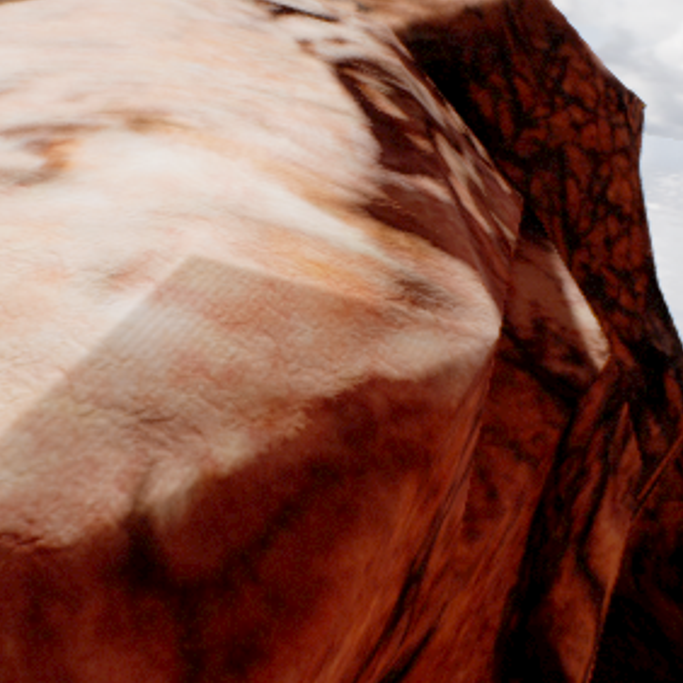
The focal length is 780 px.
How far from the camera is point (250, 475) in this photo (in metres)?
2.45

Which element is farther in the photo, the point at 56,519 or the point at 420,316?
the point at 420,316

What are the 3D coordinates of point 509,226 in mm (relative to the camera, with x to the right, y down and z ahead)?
(1147, -821, 5351)

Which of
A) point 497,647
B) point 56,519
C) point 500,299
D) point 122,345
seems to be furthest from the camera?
point 497,647

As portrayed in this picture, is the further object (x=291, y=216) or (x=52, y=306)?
(x=291, y=216)

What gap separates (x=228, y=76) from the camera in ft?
14.9

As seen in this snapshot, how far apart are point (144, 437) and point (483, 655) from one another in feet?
14.3

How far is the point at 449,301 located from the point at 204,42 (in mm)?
2931

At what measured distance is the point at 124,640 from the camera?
2120 mm

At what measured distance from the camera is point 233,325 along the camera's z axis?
106 inches

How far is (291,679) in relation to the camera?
2330mm

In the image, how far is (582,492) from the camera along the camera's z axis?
666 cm

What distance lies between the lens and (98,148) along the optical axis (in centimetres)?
343

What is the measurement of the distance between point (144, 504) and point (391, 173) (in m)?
2.47

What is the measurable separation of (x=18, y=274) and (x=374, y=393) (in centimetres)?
132

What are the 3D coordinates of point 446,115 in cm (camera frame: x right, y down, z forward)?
(89, -195, 646)

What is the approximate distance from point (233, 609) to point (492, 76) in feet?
22.2

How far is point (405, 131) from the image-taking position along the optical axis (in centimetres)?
477

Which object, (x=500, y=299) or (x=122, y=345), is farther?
(x=500, y=299)

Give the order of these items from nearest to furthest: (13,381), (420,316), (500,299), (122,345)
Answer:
(13,381)
(122,345)
(420,316)
(500,299)

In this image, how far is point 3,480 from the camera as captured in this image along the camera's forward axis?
2.11 metres

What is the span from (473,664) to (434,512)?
117 inches

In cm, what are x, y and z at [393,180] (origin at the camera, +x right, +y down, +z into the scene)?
(27, -87, 406)
